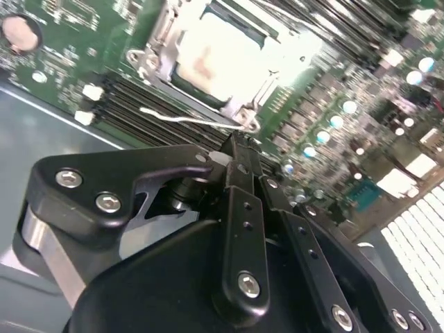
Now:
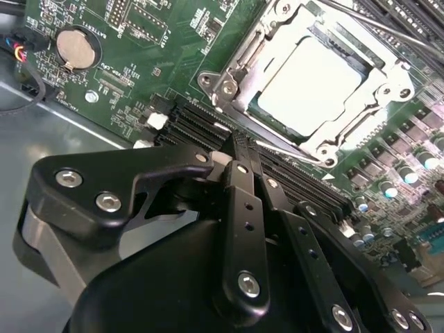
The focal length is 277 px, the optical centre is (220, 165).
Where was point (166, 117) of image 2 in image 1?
[102, 90]
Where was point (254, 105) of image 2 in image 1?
[176, 76]
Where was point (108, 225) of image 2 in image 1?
on the gripper
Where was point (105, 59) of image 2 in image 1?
[46, 42]
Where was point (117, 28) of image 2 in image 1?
[53, 14]
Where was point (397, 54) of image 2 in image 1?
[288, 25]
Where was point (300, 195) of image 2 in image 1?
hidden
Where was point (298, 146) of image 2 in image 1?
[221, 113]
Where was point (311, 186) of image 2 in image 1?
hidden
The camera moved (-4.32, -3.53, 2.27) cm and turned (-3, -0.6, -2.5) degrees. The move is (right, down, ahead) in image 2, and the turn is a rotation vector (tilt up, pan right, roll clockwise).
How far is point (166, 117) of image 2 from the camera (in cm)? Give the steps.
Same point in image 1: (102, 90)
Lens distortion: small
With the camera's turn undone = (102, 90) rotated by (3, 0.6, 2.5) degrees = (107, 69)
Parallax in x = 107 - 166 = -59 px
Pixels from centre = 107 - 220 = -113 px
Depth = (focal length × move right - pixels from centre × move ahead) / parallax = (277 × (-4.32) - (-113) × 2.27) / (-59) = (-1196.64 - (-256.51)) / (-59) = -940.13 / (-59) = 15.9 cm
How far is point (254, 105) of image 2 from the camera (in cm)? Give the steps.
Same point in image 1: (176, 76)
Lens distortion: small
With the camera's turn undone = (176, 76) rotated by (3, 0.6, 2.5) degrees = (182, 58)
Parallax in x = 182 - 254 = -72 px
Pixels from centre = 182 - 220 = -38 px
Depth = (focal length × move right - pixels from centre × move ahead) / parallax = (277 × (-4.32) - (-38) × 2.27) / (-72) = (-1196.64 - (-86.26)) / (-72) = -1110.38 / (-72) = 15.4 cm
